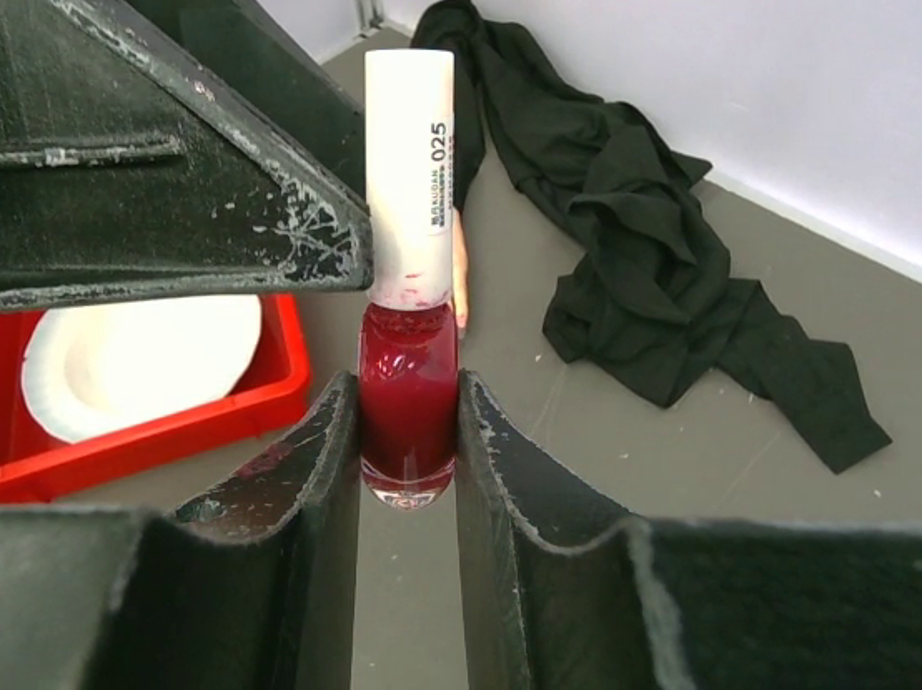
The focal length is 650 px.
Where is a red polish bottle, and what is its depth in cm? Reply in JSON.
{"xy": [410, 393], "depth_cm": 11.9}
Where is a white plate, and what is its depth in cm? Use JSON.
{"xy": [147, 359], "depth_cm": 58.3}
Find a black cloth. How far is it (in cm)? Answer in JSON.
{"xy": [629, 225], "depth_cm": 55.7}
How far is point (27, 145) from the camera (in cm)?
10.5
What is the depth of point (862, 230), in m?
0.643
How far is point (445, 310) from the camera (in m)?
0.123
